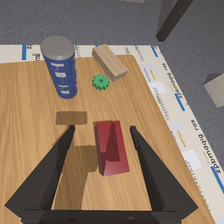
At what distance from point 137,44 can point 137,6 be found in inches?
35.12

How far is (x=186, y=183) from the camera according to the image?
0.915 feet

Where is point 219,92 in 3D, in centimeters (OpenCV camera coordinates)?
(113.8, -21.6, 128.7)

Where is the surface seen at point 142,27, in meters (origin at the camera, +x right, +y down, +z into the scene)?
(0.411, -1.185, 1.596)

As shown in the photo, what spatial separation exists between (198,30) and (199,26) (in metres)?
0.122

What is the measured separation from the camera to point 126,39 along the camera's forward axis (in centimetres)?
141.8

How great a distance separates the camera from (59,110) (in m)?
0.265

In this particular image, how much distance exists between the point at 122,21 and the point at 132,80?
165.4 centimetres

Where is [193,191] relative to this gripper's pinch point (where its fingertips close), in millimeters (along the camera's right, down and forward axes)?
(201, 164, 128)

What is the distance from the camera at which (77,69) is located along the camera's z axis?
0.323m

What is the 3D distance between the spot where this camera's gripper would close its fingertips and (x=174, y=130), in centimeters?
26.2

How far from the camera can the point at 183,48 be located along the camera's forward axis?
64.06 inches

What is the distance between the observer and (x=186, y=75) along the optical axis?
1.421 m

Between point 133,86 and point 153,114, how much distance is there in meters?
0.102

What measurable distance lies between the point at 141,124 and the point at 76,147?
0.177 meters

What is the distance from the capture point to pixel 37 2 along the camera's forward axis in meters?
1.286

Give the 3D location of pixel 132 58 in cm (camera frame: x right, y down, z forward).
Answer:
(7.0, -18.8, 39.7)

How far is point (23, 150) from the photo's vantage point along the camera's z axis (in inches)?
8.48

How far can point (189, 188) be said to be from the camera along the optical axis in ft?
0.905

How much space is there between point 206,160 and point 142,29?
5.911 ft
